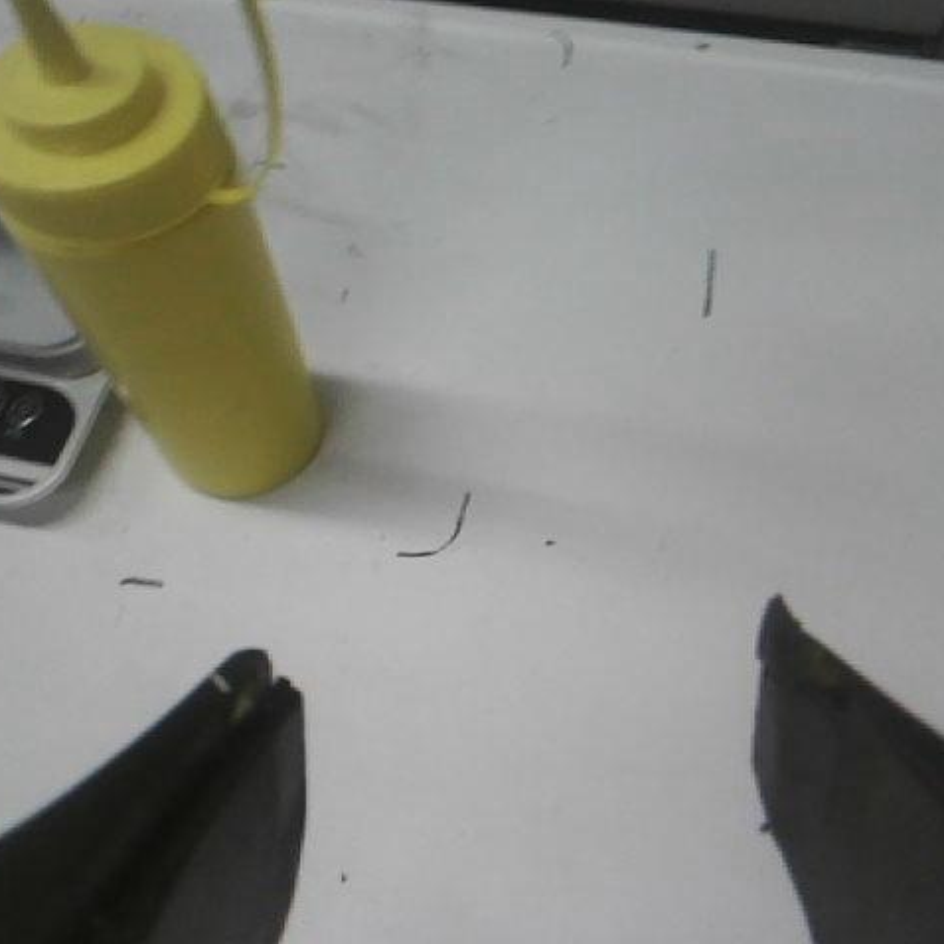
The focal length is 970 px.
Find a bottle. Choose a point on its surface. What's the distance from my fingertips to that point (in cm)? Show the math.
Where the fingertips would meet: at (528, 713), depth ≈ 11.7 cm
Bottle: at (164, 273), depth ≈ 25.7 cm
Forward = object depth − fingertip depth = 25.7 − 11.7 = 14.0 cm
Right of the fingertips ≈ -9.2 cm
Down from the fingertips ≈ -7.8 cm
Straight-line distance = √(forward² + right² + down²) = √(14.0² + (-9.2)² + (-7.8)²) = 18.5 cm
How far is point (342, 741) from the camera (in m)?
0.328
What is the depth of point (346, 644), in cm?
34.5
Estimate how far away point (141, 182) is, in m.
0.232
